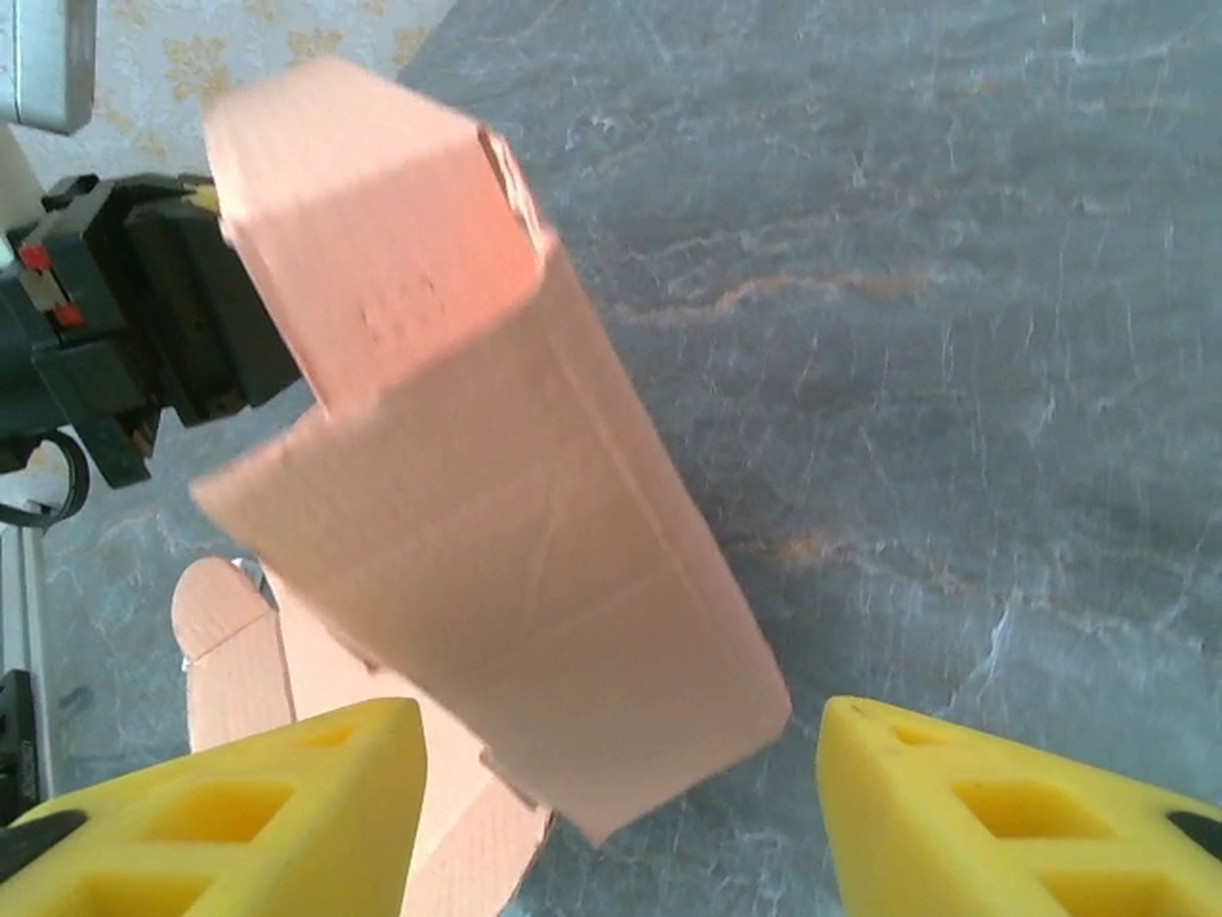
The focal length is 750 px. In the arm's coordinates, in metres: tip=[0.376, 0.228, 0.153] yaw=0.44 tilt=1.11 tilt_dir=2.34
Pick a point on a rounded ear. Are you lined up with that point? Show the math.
Rounded ear: at (214, 602)
Going straight down, the gripper lands at: (905, 823)
Error right in the image: about -0.208 m
Error up in the image: about 0.076 m
Image right, in the arm's axes = (cos(yaw), sin(yaw)) = (cos(0.44), sin(0.44)) = (0.905, 0.426)
Image up, in the arm's axes = (-sin(yaw), cos(yaw)) = (-0.426, 0.905)
Move = error right * image right + error up * image up = -0.208 * (0.905, 0.426) + 0.076 * (-0.426, 0.905) = (-0.221, -0.020) m
New position = tip + move = (0.376, 0.228) + (-0.221, -0.020) = (0.155, 0.208) m
Distance to move = sqrt((-0.221)^2 + (-0.020)^2) = 0.222 m
Lined up (within 0.02 m)? 0.222 >= 0.02, so no
